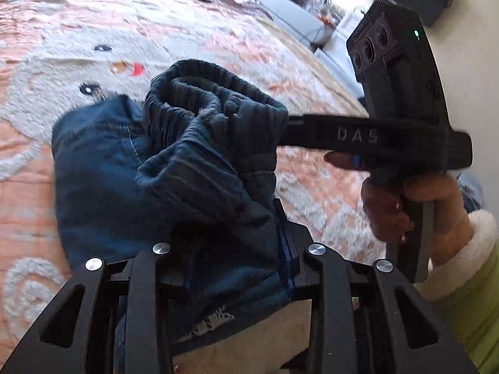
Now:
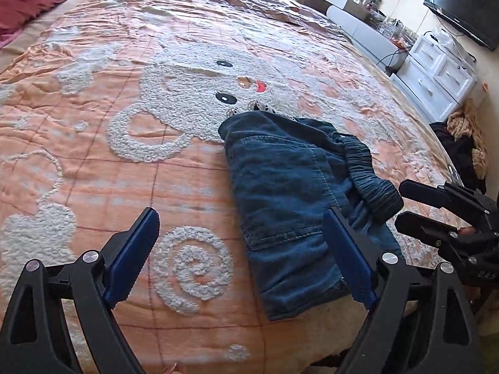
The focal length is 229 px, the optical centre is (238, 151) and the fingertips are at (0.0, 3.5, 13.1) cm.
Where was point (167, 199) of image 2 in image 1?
[10, 225]
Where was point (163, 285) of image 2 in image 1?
[16, 325]
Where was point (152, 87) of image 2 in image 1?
[17, 88]
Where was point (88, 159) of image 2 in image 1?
out of view
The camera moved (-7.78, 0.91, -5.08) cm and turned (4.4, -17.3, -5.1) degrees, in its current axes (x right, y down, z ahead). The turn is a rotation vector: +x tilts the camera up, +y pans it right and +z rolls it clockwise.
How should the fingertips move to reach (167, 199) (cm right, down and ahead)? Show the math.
In image 1: (10, 225)
Lens distortion: too large to triangulate
Depth by eye ~ 19.3 cm
Right of the camera ~ -6.3 cm
Down from the camera ~ 4.2 cm
Offset = (right, down, depth) - fingertips = (-6.3, 4.2, 19.3) - (0.0, 3.5, 13.1) = (-6.3, 0.7, 6.2) cm
Between the fingers? no
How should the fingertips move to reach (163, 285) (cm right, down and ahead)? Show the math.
In image 1: (16, 325)
Lens distortion: too large to triangulate
Depth by eye ~ 14.1 cm
Right of the camera ~ -5.5 cm
Down from the camera ~ 9.8 cm
Offset = (right, down, depth) - fingertips = (-5.5, 9.8, 14.1) - (0.0, 3.5, 13.1) = (-5.5, 6.3, 1.0) cm
Between the fingers? no
